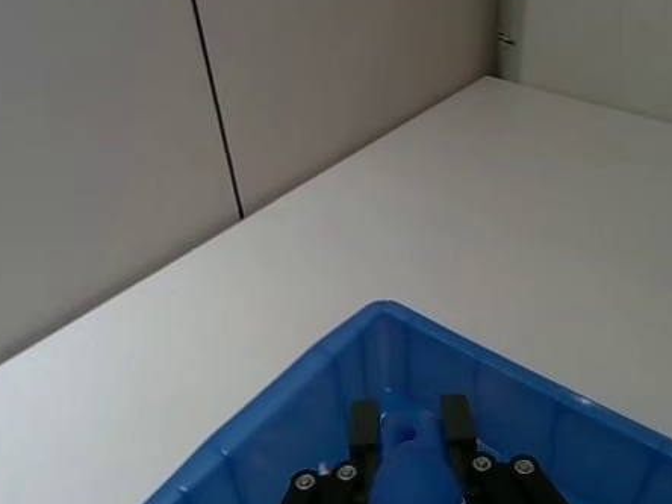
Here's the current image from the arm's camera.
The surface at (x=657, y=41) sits 60.7 cm from the camera.
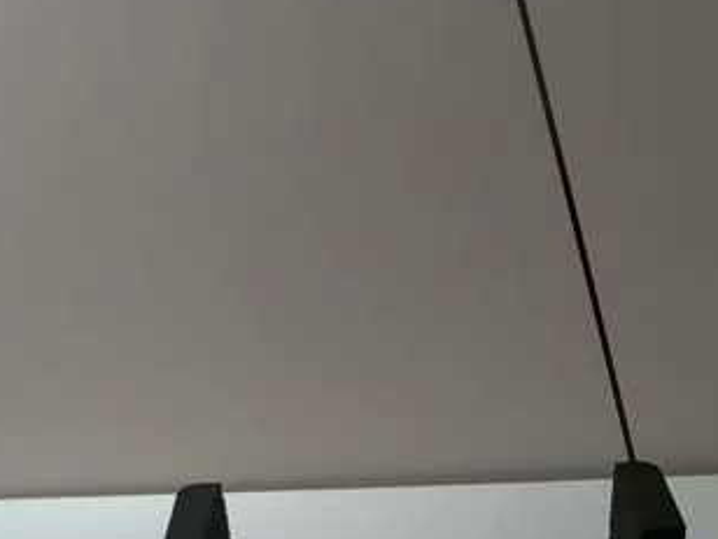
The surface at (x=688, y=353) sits 54.2 cm from the camera.
